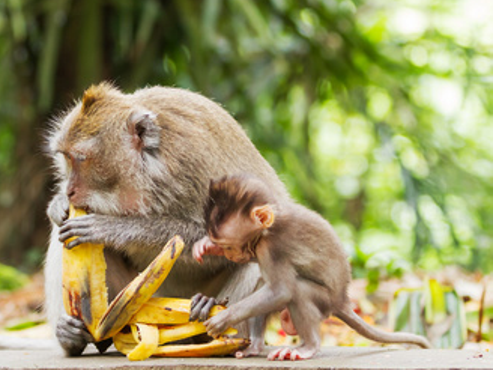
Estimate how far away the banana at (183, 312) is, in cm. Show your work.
Endpoints: (139, 309), (222, 309)
Actual size ≈ 31.2 cm
Apparent size = 222 − 139 = 83 px
Focal length ≈ 800 px
Depth = focal length × actual size / apparent size = 800 × 31.2 / 83 = 300.7 cm
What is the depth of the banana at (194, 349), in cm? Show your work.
Endpoints: (152, 355), (249, 343)
Actual size ≈ 35.7 cm
Apparent size = √((249 − 152)² + (355 − 343)²) = 98 px
Depth = focal length × actual size / apparent size = 800 × 35.7 / 98 = 291.4 cm
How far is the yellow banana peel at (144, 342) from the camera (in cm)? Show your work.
Endpoints: (141, 323), (141, 360)
Actual size ≈ 13.2 cm
Apparent size = 360 − 323 = 37 px
Depth = focal length × actual size / apparent size = 800 × 13.2 / 37 = 285.4 cm
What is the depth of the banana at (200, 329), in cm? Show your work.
Endpoints: (159, 339), (235, 329)
Actual size ≈ 28.3 cm
Apparent size = √((235 − 159)² + (339 − 329)²) = 77 px
Depth = focal length × actual size / apparent size = 800 × 28.3 / 77 = 294.0 cm
